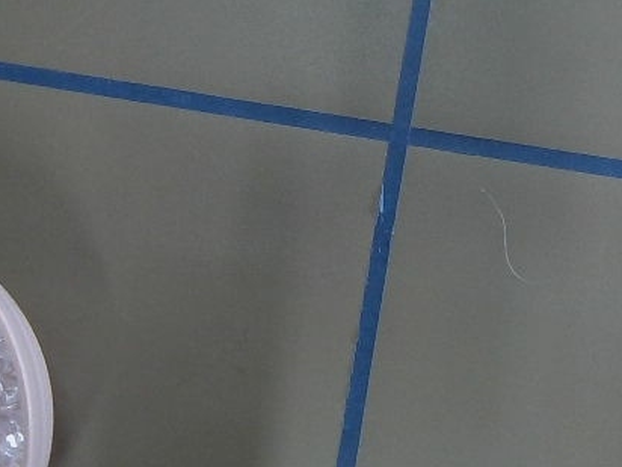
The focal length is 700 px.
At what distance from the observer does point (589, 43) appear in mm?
383

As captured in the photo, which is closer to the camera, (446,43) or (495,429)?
(495,429)

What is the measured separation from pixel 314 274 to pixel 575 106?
170 millimetres

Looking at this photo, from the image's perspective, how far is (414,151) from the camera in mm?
380

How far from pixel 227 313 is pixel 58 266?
0.094 metres

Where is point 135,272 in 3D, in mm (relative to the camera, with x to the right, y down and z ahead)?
(-94, 21, 377)

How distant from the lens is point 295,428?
36.5cm

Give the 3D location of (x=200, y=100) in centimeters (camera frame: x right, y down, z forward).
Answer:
(-6.1, -7.3, 38.7)

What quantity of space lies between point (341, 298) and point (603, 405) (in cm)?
14.9

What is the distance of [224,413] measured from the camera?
36.7cm

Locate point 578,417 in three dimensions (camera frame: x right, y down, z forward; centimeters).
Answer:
(14.1, 9.7, 36.0)

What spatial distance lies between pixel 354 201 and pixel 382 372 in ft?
0.304

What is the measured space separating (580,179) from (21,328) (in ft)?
0.946

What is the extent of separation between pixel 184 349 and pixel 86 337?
5.3cm

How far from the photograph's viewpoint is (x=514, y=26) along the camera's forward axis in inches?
15.17

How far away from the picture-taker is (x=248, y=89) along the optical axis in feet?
1.270

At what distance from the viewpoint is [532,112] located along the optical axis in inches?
14.94

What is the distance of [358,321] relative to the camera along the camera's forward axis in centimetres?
37.0

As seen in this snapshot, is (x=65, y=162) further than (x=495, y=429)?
Yes

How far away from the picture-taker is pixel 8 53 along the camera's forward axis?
1.294ft
